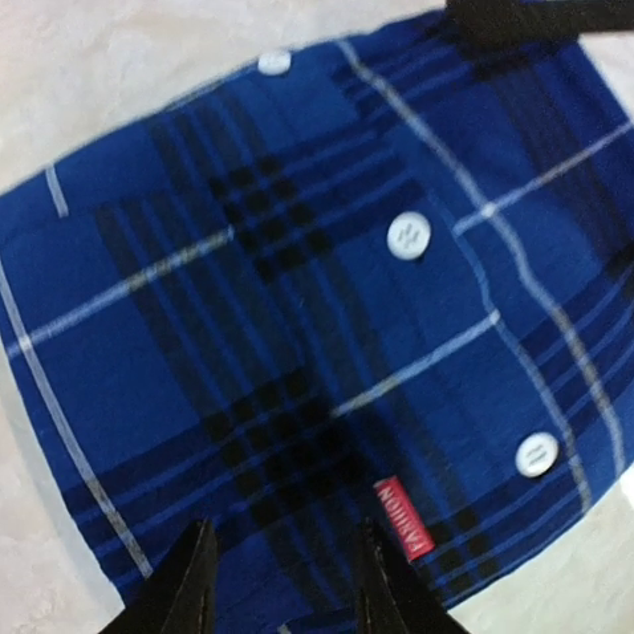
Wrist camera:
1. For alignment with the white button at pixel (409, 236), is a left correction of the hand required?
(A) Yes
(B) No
(B) No
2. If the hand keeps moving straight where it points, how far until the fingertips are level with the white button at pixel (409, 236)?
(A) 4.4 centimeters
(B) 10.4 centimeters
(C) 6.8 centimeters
(C) 6.8 centimeters
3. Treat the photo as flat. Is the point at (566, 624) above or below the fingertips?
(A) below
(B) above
(A) below
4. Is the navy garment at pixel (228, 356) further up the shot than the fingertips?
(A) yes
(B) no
(A) yes
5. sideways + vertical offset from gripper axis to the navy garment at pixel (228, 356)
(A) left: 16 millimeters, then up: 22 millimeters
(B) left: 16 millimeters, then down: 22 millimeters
(A) left: 16 millimeters, then up: 22 millimeters
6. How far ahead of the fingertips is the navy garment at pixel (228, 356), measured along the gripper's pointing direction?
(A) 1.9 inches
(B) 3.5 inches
(A) 1.9 inches
